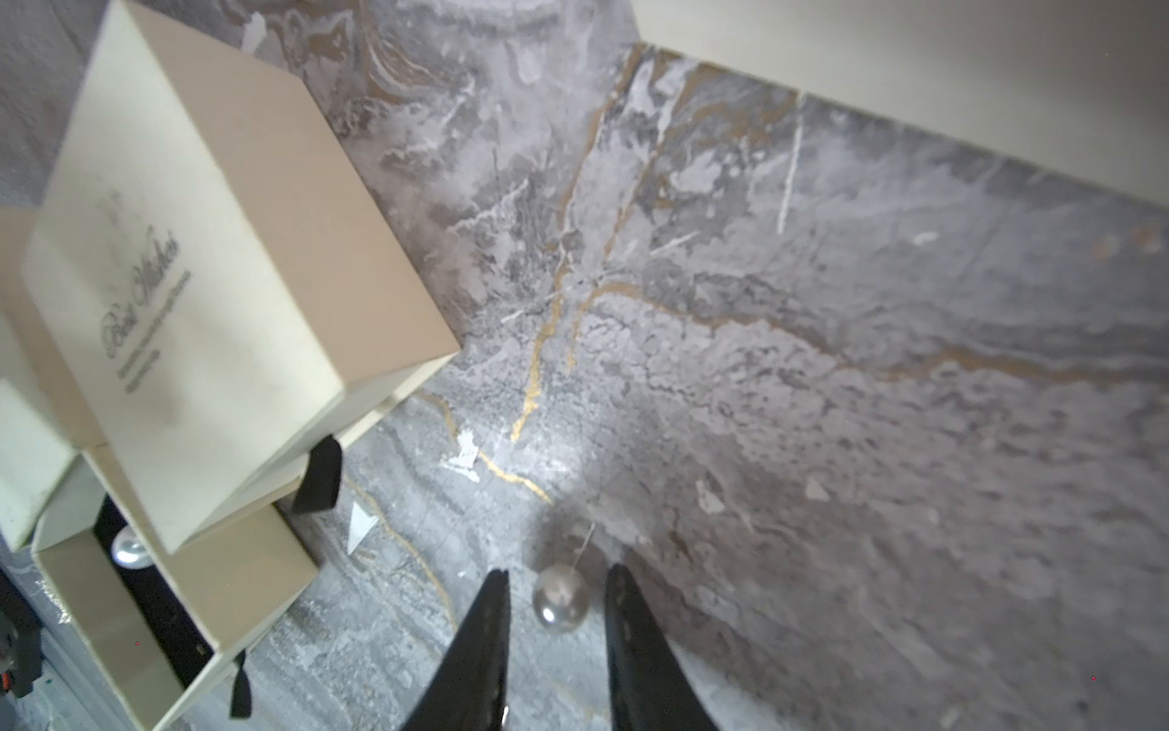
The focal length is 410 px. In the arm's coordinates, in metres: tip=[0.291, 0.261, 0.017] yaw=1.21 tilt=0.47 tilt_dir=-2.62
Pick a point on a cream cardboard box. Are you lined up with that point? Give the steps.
Cream cardboard box: at (237, 308)
Spot straight below the gripper: (563, 594)
Error right in the image: about -0.057 m
Error up in the image: about 0.062 m
Image right, in the arm's axes = (cos(yaw), sin(yaw)) = (cos(1.21), sin(1.21)) = (0.353, 0.936)
Image up, in the arm's axes = (-sin(yaw), cos(yaw)) = (-0.936, 0.353)
Move = error right * image right + error up * image up = -0.057 * (0.353, 0.936) + 0.062 * (-0.936, 0.353) = (-0.078, -0.031) m
Target = tip + move = (0.291, 0.261) + (-0.078, -0.031) = (0.213, 0.230) m
Length of the move = sqrt((-0.078)^2 + (-0.031)^2) = 0.084 m
Lined up (within 0.02 m)? 0.084 >= 0.02, so no
